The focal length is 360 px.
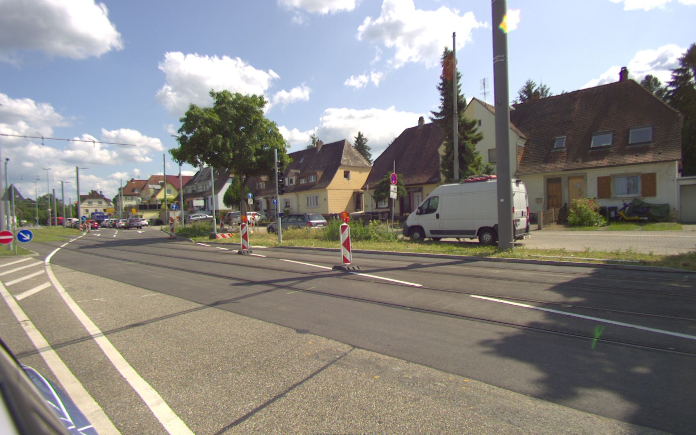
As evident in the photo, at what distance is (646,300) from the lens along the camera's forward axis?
5.80m

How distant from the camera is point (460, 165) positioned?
76.1ft

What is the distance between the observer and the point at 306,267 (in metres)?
11.0

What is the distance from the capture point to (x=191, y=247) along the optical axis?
20.9 m

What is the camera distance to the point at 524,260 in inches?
381

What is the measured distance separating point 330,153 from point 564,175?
27.1 m

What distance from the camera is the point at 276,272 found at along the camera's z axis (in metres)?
10.3

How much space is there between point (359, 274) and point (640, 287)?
576 cm

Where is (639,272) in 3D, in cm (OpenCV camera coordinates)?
(653, 121, 794)

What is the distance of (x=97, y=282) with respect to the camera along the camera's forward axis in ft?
30.4

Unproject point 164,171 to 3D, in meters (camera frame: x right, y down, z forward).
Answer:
(-30.74, -7.48, 62.51)

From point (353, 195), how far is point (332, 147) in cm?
740

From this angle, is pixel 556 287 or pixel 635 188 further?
pixel 635 188

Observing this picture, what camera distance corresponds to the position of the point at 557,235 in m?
17.6

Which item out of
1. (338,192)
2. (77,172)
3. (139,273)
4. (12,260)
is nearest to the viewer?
(139,273)

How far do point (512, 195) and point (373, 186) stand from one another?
81.7 ft

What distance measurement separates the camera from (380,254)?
12.6 m

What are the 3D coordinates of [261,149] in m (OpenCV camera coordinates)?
(-5.91, -4.79, 26.52)

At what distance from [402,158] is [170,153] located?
67.1 ft

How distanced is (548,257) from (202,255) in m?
13.4

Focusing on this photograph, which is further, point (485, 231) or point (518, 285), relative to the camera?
point (485, 231)

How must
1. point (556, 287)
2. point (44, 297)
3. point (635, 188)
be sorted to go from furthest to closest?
point (635, 188) > point (44, 297) > point (556, 287)

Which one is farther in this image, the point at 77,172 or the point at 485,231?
the point at 77,172
